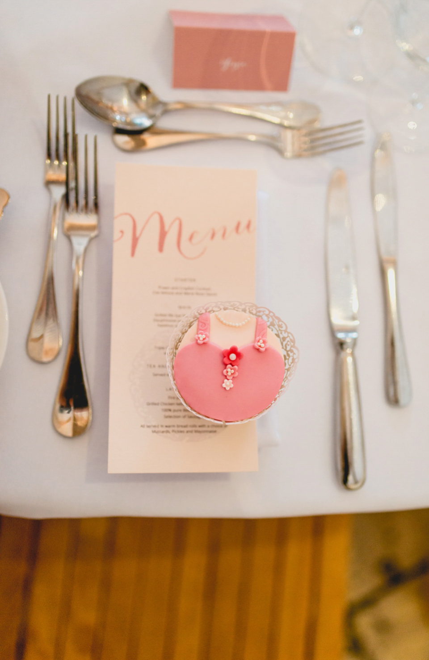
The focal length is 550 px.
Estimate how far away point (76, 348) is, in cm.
36.9
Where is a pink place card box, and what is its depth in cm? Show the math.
Pixel: (230, 51)
Endpoints: (174, 48), (292, 53)
Apparent span = sqrt((292 - 174)^2 + (53 - 48)^2) = 118 px
True span: about 8.6 cm
Depth = focal length * true span / apparent span = 550 * 8.6 / 118 = 40.1 cm
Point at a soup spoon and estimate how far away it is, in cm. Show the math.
Pixel: (149, 107)
Endpoints: (77, 97), (319, 115)
Apparent span = sqrt((319 - 77)^2 + (115 - 97)^2) = 243 px
True span: about 17.8 cm
Depth = focal length * true span / apparent span = 550 * 17.8 / 243 = 40.3 cm
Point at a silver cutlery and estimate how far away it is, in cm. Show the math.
Pixel: (344, 328)
Endpoints: (336, 169), (352, 489)
Apparent span = sqrt((352 - 336)^2 + (489 - 169)^2) = 320 px
True span: about 23.1 cm
Depth = focal length * true span / apparent span = 550 * 23.1 / 320 = 39.7 cm
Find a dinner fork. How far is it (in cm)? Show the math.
Pixel: (78, 237)
Endpoints: (71, 435), (86, 136)
Apparent span = sqrt((86 - 71)^2 + (435 - 136)^2) = 299 px
True span: about 20.0 cm
Depth = focal length * true span / apparent span = 550 * 20.0 / 299 = 36.8 cm
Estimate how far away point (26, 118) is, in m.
0.40
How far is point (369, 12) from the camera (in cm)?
42.1
